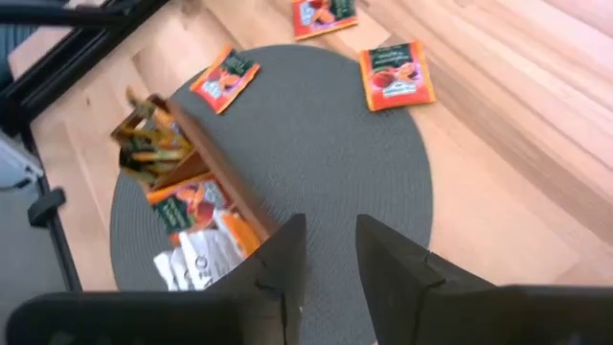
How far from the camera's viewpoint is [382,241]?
82 mm

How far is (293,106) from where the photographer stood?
0.35 metres

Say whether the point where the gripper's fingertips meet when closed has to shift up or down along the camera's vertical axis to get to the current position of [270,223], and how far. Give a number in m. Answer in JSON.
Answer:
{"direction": "down", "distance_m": 0.029}

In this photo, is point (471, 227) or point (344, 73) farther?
point (344, 73)

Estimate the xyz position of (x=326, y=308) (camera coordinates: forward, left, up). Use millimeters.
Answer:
(279, -20, -121)

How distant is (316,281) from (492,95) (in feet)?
0.79

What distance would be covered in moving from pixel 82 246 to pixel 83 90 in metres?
0.24

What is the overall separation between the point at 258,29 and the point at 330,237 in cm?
28.4

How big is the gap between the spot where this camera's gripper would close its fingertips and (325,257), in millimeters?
193

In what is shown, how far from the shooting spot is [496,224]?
260mm

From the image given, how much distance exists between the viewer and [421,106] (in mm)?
308

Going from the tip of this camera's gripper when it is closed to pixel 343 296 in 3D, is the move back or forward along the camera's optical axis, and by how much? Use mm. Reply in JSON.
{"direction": "forward", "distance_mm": 168}

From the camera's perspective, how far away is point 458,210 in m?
0.27

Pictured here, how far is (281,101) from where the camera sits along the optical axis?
35.9 cm

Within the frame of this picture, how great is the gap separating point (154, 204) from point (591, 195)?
38.4 centimetres

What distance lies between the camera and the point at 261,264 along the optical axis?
0.07 metres

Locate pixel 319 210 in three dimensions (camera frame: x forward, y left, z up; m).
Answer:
(0.308, -0.016, -0.036)

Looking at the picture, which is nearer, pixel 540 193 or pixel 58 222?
pixel 540 193

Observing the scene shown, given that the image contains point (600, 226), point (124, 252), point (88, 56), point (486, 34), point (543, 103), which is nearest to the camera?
point (600, 226)

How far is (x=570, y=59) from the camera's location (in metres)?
0.28

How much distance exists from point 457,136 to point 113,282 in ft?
1.33

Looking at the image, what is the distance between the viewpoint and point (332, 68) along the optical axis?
351 mm

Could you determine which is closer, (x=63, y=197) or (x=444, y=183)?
(x=444, y=183)

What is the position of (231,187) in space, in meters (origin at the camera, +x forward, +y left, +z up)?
(0.289, 0.067, -0.012)

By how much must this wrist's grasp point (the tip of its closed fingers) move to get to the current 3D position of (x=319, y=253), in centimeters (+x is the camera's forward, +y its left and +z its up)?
(18.7, -0.5, -5.7)

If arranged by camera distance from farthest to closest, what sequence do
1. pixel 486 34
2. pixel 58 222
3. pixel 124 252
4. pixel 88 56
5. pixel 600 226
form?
pixel 88 56 → pixel 58 222 → pixel 124 252 → pixel 486 34 → pixel 600 226

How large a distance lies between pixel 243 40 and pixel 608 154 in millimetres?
395
